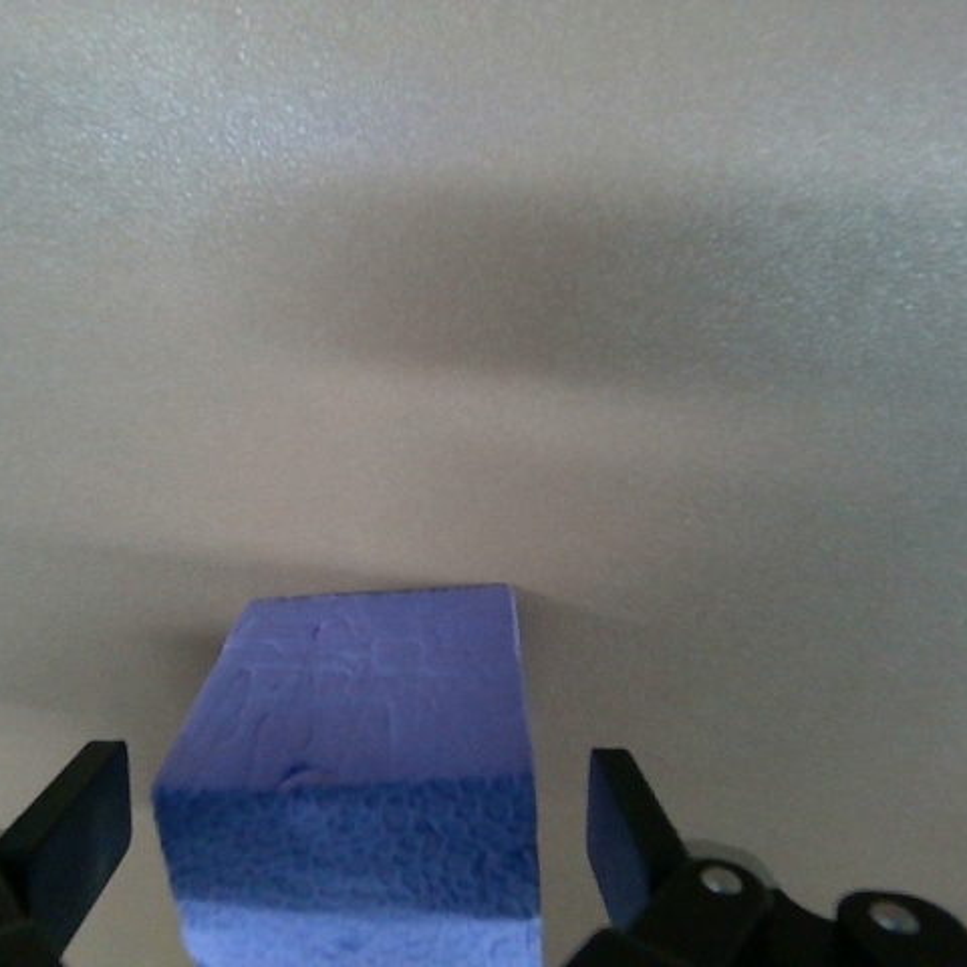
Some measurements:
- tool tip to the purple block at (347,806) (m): 0.050
